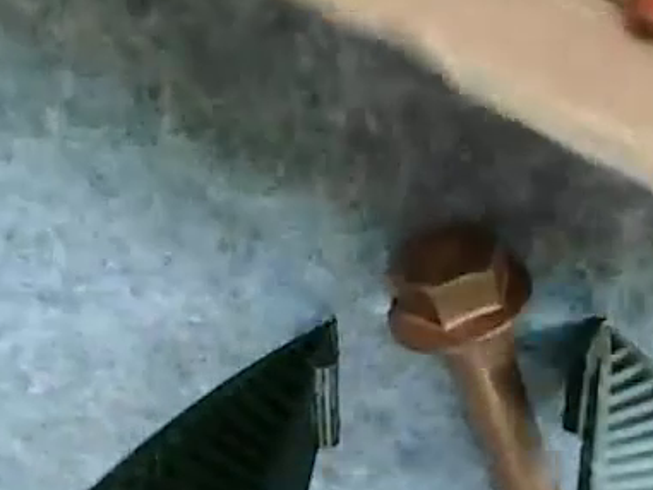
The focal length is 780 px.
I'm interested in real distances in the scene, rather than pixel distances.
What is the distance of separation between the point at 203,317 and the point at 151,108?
0.03 meters

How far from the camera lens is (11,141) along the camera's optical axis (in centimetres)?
10.6

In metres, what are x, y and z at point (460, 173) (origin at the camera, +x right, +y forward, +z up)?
(0.018, 0.103, 0.010)

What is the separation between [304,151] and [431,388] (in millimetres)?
43

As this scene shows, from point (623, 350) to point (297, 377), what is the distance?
0.150 feet

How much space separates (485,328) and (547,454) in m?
0.03

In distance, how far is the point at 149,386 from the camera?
124 mm

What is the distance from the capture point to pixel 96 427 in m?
0.13

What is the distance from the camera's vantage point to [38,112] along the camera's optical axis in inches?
4.09

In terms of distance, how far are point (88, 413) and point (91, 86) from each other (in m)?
0.05

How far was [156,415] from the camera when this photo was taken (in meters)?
0.13

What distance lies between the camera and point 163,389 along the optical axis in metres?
0.12

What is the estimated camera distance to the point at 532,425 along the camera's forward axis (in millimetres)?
117

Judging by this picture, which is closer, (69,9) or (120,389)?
(69,9)

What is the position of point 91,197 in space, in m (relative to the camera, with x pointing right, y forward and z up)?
(-0.032, 0.109, 0.007)

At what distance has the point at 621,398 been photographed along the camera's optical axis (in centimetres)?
9.7

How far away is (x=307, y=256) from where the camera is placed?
111mm

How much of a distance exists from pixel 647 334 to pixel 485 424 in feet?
0.09

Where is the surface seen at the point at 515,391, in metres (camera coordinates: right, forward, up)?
(0.027, 0.113, -0.021)
